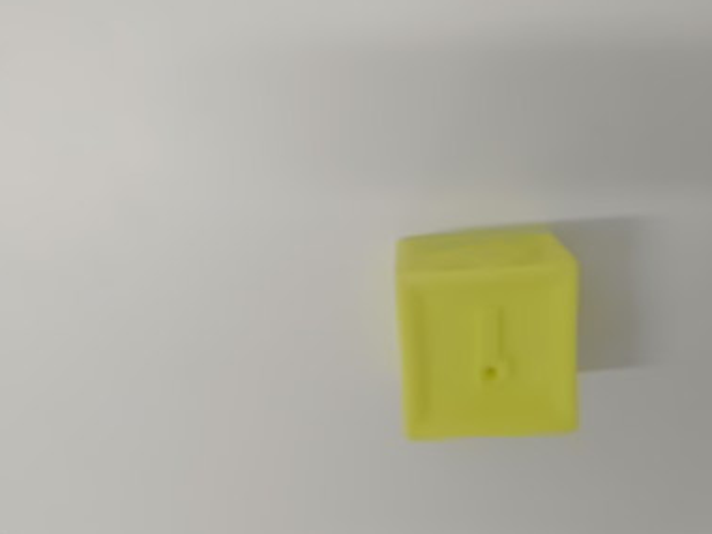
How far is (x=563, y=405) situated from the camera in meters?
0.290

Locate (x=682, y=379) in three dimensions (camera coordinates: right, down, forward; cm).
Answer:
(11.8, 4.0, 33.6)

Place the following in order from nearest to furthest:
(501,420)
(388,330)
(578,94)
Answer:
(501,420) < (578,94) < (388,330)

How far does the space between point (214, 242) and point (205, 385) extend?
0.173 feet

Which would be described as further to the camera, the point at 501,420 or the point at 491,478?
the point at 491,478

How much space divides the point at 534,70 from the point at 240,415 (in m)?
0.159

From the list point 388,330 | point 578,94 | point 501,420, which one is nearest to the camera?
point 501,420

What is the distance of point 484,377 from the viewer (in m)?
0.289

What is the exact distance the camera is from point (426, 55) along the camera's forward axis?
12.42 inches

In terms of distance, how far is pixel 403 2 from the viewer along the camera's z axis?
0.312m

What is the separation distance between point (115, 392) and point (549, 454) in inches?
6.32

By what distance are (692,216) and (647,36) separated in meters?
0.062

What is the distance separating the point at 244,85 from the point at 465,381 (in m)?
0.123

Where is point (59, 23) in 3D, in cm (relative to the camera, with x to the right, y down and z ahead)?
(-9.6, -7.9, 32.0)

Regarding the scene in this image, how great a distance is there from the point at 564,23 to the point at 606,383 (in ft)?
0.412

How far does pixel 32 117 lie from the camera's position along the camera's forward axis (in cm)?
32.7

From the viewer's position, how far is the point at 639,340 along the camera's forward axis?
0.333m

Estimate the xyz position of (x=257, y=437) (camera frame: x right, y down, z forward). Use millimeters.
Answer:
(-36, 63, 348)

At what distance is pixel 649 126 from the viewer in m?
0.317

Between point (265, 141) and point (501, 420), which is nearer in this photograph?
point (501, 420)

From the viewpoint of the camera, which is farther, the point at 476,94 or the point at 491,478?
the point at 491,478

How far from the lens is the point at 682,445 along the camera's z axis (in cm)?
34.1

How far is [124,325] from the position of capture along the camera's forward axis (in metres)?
0.341
